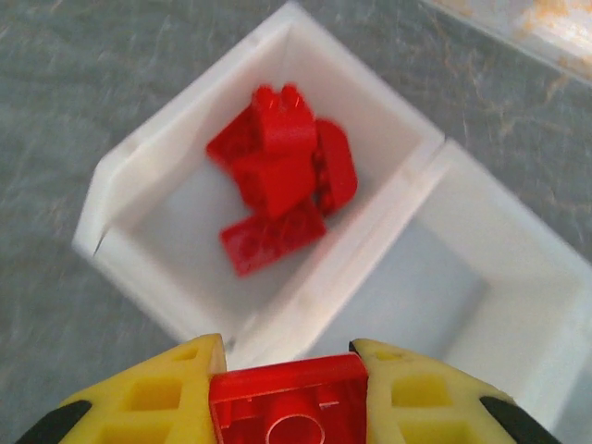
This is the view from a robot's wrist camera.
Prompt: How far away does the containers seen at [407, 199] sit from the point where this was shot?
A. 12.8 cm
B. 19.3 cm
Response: B. 19.3 cm

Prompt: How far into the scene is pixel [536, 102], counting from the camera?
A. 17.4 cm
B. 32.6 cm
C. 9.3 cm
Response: B. 32.6 cm

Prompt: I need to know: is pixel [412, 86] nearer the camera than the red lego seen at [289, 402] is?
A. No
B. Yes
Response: A. No

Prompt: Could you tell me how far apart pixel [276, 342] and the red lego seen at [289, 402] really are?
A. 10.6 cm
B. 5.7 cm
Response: A. 10.6 cm

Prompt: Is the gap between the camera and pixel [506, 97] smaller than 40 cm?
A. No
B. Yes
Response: B. Yes

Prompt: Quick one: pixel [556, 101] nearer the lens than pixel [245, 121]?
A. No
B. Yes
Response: A. No

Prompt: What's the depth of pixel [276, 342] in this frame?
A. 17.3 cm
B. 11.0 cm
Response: A. 17.3 cm

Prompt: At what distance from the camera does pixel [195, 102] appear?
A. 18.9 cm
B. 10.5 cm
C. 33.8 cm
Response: A. 18.9 cm

